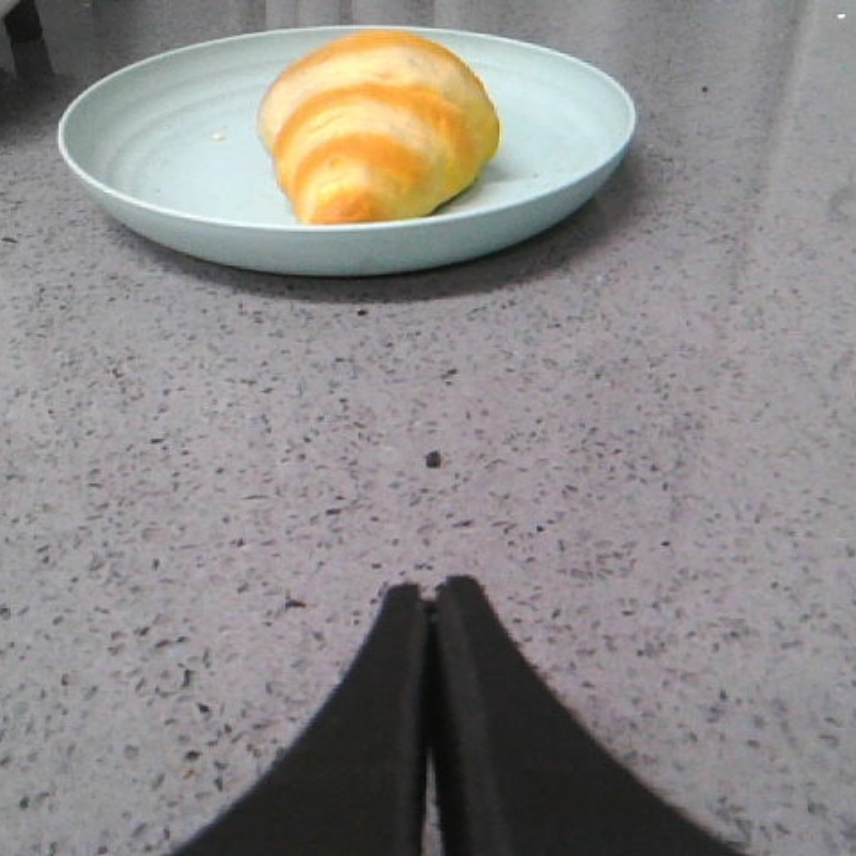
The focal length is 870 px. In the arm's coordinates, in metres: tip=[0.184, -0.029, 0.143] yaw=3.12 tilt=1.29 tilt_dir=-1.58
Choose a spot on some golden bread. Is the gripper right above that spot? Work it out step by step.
Golden bread: at (380, 125)
Spot straight below the gripper: (453, 795)
Offset right in the picture ≈ -0.014 m
Offset up in the picture ≈ 0.201 m
Picture right, in the arm's axes = (cos(yaw), sin(yaw)) = (cos(3.12), sin(3.12)) = (-1.000, 0.022)
Picture up, in the arm's axes = (-sin(yaw), cos(yaw)) = (-0.022, -1.000)
Move = offset right × picture right + offset up × picture up = -0.014 × (-1.000, 0.022) + 0.201 × (-0.022, -1.000) = (0.010, -0.201) m
Goal = tip + move = (0.184, -0.029) + (0.010, -0.201) = (0.194, -0.230) m
Length of the move = √(0.010² + (-0.201)²) = 0.201 m
Lined up (within 0.02 m)? 0.201 ≥ 0.02, so no
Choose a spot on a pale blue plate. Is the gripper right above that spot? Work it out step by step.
Pale blue plate: at (148, 150)
Spot straight below the gripper: (453, 795)
Offset right in the picture ≈ -0.108 m
Offset up in the picture ≈ 0.258 m
Picture right, in the arm's axes = (cos(yaw), sin(yaw)) = (cos(3.12), sin(3.12)) = (-1.000, 0.022)
Picture up, in the arm's axes = (-sin(yaw), cos(yaw)) = (-0.022, -1.000)
Move = offset right × picture right + offset up × picture up = -0.108 × (-1.000, 0.022) + 0.258 × (-0.022, -1.000) = (0.102, -0.260) m
Goal = tip + move = (0.184, -0.029) + (0.102, -0.260) = (0.286, -0.289) m
Length of the move = √(0.102² + (-0.260)²) = 0.279 m
Lined up (within 0.02 m)? 0.279 ≥ 0.02, so no
